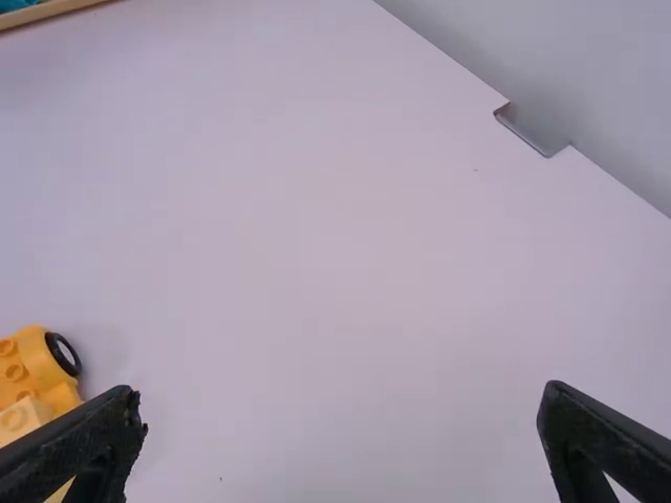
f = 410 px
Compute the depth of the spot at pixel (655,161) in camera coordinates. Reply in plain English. Looks like 12.8 inches.
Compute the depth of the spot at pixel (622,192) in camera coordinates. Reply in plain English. Looks like 12.9 inches.
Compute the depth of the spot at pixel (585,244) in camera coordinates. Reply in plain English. Looks like 11.7 inches.
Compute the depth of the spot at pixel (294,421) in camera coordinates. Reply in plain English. Looks like 8.9 inches.
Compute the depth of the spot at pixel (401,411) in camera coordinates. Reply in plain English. Looks like 9.1 inches.
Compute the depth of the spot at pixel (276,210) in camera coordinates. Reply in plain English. Looks like 11.7 inches.
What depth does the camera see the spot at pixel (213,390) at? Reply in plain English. 9.1 inches.
